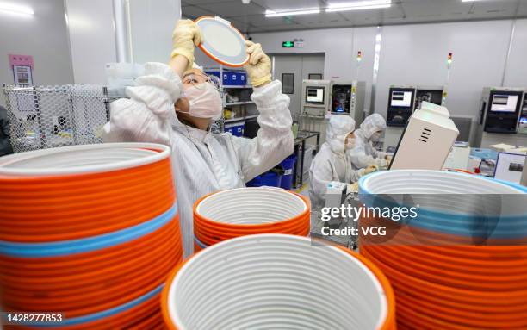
Operator: The blue plastic bin @ [288, 171] — depth? Answer in a sentence.
Robot: From where the picture was taken, the blue plastic bin @ [288, 171] is about 3.24 meters away.
Operator: What is the direct line distance between the blue plastic bin @ [288, 171] and the white latex glove @ [186, 40]? Answer in a sentence.
Robot: A string stretched from the blue plastic bin @ [288, 171] to the white latex glove @ [186, 40] would measure 2.05 meters.
Operator: depth from camera for the white latex glove @ [186, 40]
Answer in a sentence.
Robot: As far as I can tell, the white latex glove @ [186, 40] is 1.32 meters from the camera.
Operator: Where along the depth axis is point [158, 3], counting from the camera? Answer in a sentence.
Robot: Along the camera's viewing axis, point [158, 3] is 2.24 meters out.
Operator: Range to point [95, 3]? Answer in a sentence.
Robot: Point [95, 3] is at a depth of 2.20 meters.
Operator: From the camera's point of view, which is nearer: point [25, 143] or point [430, 184]? Answer in a sentence.
Robot: Of point [25, 143] and point [430, 184], the one in front from the camera's view is point [430, 184].
